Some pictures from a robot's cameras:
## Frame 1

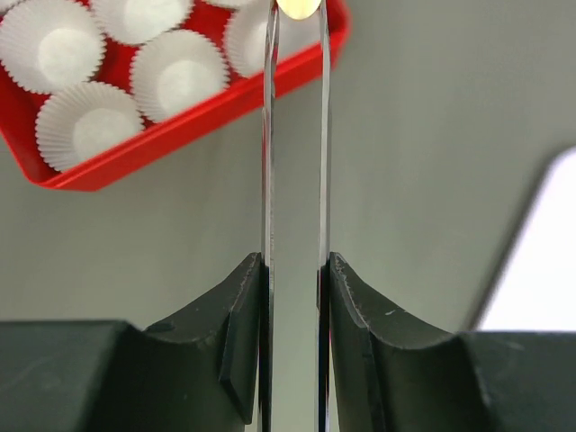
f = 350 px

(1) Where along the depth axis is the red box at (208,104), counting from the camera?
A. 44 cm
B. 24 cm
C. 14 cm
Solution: B.
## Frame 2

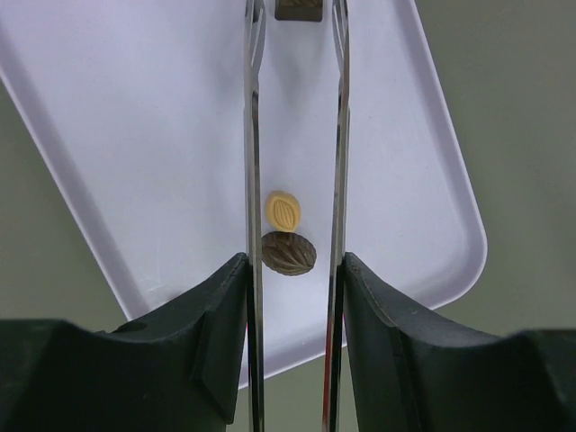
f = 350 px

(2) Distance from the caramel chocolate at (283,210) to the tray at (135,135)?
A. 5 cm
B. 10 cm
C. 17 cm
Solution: B.
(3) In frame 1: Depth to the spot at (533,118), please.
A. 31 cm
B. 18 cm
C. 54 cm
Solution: A.
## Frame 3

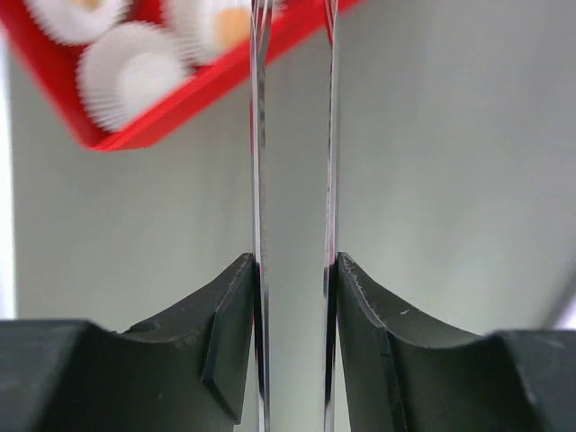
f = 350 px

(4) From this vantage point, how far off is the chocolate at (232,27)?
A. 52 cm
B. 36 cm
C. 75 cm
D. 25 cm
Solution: D.
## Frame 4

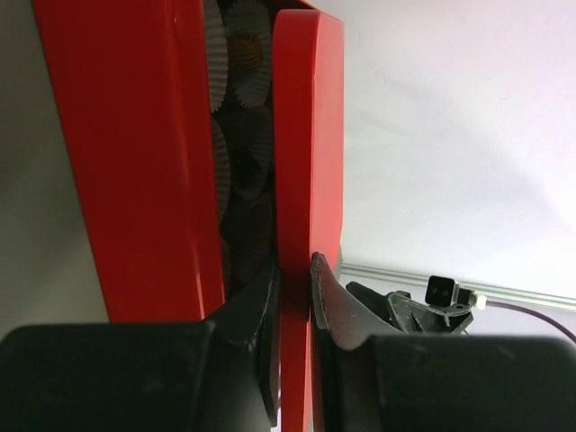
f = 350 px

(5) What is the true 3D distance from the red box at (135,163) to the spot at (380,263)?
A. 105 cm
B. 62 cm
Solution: A.
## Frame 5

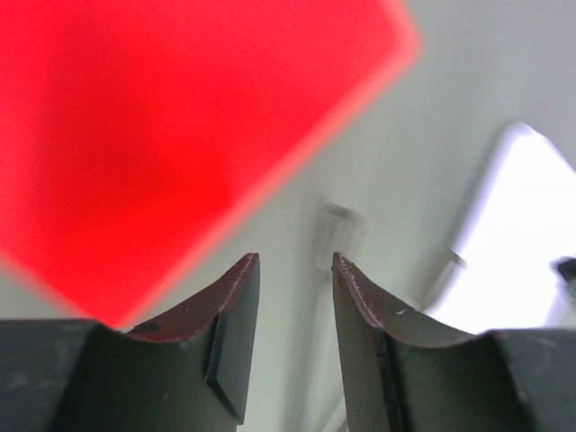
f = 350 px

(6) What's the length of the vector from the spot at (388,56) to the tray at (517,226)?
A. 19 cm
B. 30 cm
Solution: B.
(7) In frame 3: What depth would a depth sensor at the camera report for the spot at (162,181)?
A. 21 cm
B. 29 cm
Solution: B.
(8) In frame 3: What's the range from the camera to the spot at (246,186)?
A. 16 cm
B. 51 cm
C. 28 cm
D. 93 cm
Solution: C.
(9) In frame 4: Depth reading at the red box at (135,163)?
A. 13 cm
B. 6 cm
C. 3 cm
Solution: A.
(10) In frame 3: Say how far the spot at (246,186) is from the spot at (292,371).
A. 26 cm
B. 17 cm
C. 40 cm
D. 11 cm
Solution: B.
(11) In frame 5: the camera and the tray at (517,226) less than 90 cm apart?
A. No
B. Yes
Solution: B.
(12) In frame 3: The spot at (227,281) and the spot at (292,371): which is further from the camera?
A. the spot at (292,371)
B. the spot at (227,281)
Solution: A.
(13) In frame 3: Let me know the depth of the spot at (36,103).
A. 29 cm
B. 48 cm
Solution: A.
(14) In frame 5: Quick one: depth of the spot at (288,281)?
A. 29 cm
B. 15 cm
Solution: A.
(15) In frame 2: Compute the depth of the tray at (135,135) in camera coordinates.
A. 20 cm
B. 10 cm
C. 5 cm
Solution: A.
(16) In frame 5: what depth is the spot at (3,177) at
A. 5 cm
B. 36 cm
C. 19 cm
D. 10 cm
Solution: C.
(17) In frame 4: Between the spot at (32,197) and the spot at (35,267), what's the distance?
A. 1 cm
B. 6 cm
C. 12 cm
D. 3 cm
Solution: D.
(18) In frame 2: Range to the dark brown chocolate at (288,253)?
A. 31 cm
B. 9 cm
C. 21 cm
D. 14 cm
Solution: C.
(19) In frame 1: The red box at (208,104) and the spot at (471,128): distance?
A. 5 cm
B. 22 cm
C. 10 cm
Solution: B.
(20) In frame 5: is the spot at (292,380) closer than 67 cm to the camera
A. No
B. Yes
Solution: B.
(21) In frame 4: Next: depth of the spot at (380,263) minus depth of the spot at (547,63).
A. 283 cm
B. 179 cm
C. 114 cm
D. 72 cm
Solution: D.
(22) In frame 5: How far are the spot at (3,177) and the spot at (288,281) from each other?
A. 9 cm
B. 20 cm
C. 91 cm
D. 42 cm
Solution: B.
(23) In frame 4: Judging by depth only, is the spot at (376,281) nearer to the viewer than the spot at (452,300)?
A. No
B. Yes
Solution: A.
